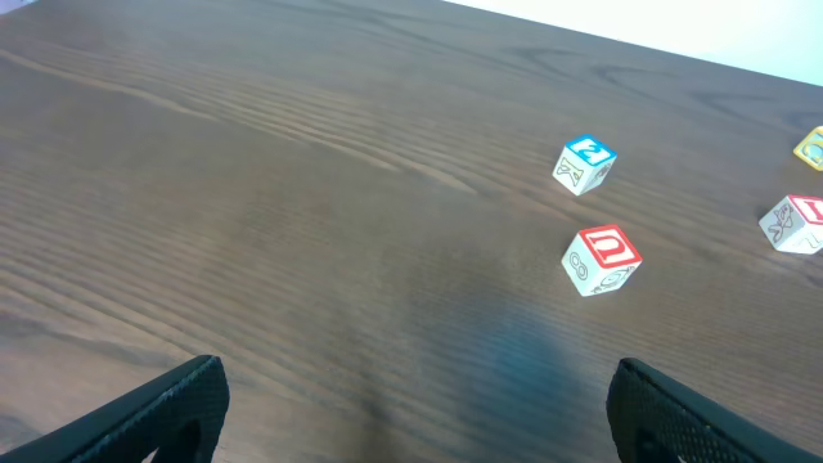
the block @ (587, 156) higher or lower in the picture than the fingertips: higher
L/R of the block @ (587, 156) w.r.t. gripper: right
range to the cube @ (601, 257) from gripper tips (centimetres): 19
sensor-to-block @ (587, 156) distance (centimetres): 31
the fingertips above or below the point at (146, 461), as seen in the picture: above
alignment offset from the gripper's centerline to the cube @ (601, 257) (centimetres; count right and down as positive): 11, 5
